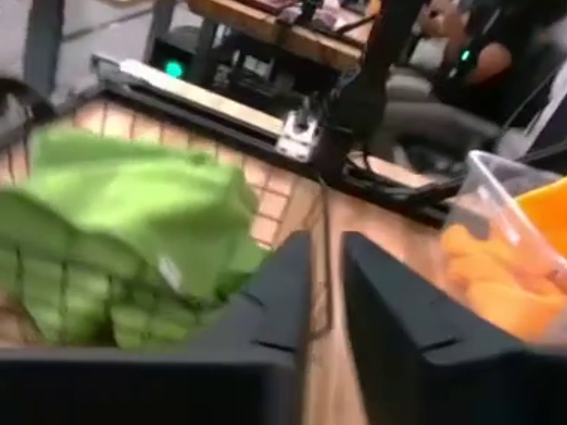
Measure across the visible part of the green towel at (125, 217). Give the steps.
True span ~ 16.3 cm
Endpoints: (105, 334), (139, 142)
Apparent span = sqrt((139 - 105)**2 + (334 - 142)**2) = 195 px
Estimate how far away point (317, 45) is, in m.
1.717
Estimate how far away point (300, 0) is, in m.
1.857
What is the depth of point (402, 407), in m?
0.069
